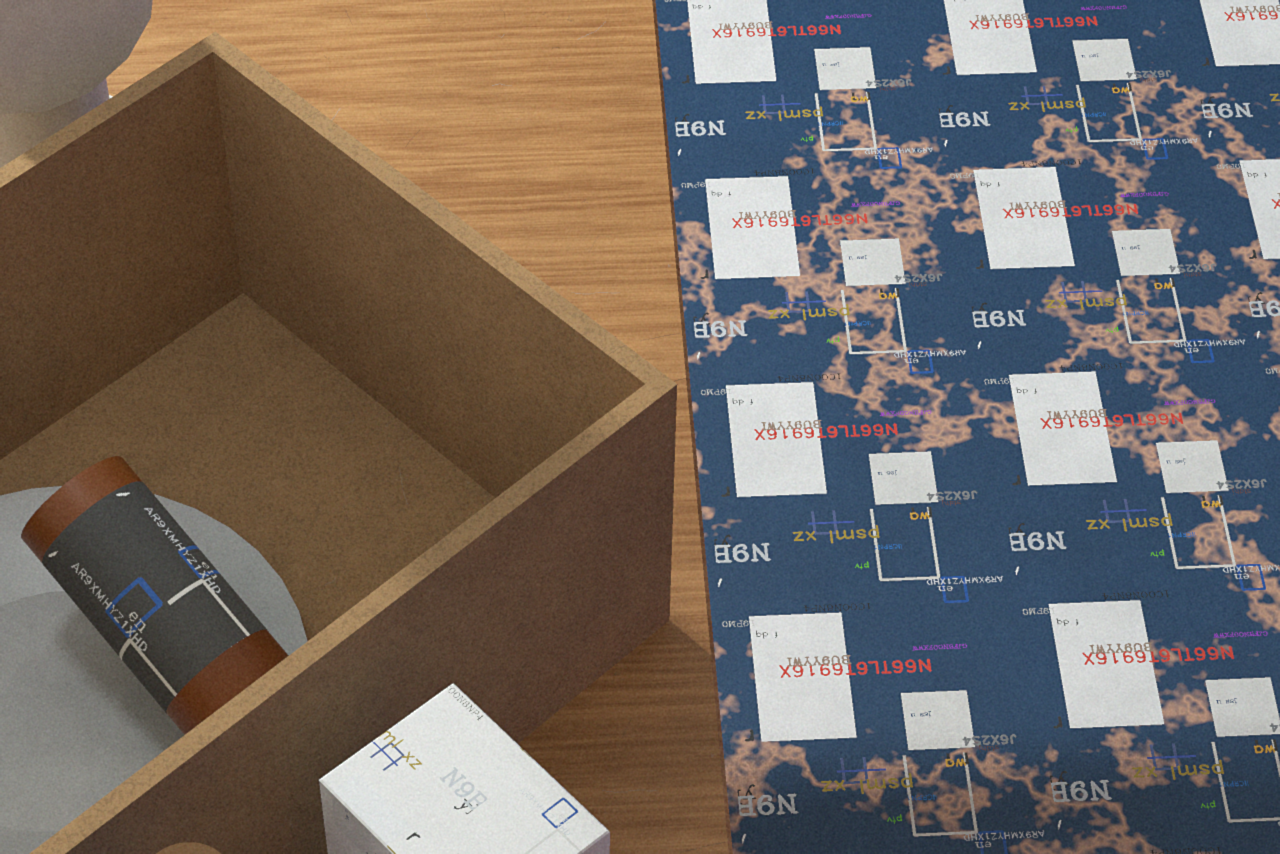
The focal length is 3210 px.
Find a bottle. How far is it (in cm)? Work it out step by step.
Pixel: (150, 592)
Edges: (100, 632), (200, 550)
Span in pixels = √((200 − 100)² + (632 − 550)²) = 129 px
Real span ≈ 5.5 cm
Distance = focal length × real span / span in pixels = 3210 × 5.5 / 129 = 136.9 cm
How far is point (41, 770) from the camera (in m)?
1.422
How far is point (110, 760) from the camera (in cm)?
142.5
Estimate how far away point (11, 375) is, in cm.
150.6
